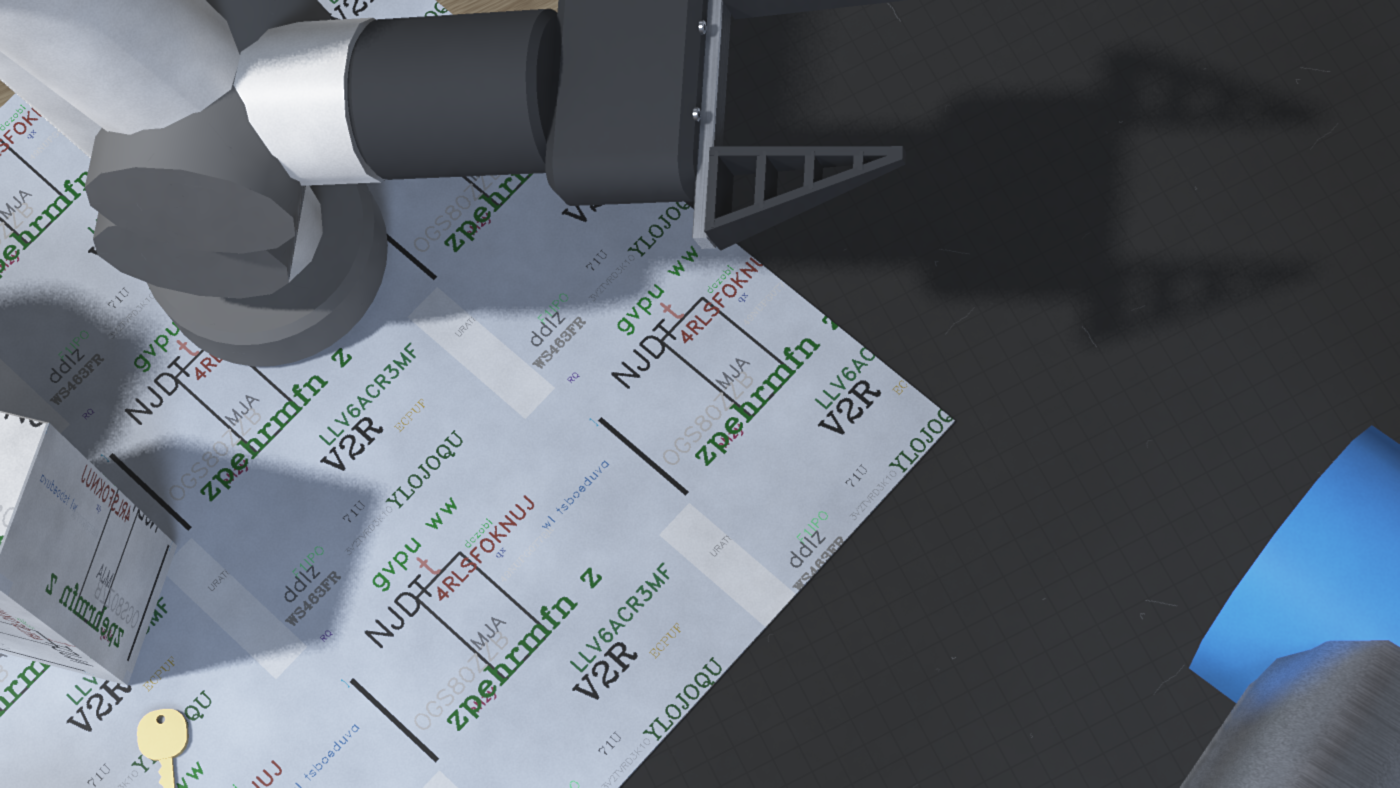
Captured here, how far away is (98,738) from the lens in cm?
112.2

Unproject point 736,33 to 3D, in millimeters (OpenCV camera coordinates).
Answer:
(17, -166, 1205)

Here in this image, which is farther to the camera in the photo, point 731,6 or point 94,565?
point 94,565

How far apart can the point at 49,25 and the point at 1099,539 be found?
0.479 m

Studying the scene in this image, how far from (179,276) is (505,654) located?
211 millimetres

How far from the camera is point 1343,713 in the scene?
68.0 cm

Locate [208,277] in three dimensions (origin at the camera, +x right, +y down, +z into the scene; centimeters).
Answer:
(-20.6, -4.9, 109.5)

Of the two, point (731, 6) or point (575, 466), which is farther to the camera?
point (575, 466)

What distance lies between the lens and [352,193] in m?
1.158

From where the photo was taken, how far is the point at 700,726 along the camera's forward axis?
1097mm

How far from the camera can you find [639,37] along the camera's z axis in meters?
0.956

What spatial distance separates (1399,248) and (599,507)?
0.365 m

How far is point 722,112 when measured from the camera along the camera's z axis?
0.959 m

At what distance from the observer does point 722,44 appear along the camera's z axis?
960mm

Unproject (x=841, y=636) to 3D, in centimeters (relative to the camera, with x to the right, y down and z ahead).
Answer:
(6.0, 10.2, 110.3)

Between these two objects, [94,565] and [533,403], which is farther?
[533,403]

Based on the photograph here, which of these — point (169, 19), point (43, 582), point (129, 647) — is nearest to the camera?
point (169, 19)

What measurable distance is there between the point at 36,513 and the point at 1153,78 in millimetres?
524

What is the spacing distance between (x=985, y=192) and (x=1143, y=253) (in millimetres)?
75

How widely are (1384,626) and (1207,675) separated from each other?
0.058 m

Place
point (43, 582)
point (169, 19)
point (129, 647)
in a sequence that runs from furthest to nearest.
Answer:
point (129, 647), point (43, 582), point (169, 19)

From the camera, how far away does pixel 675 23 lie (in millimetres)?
954

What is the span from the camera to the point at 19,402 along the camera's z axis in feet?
3.871
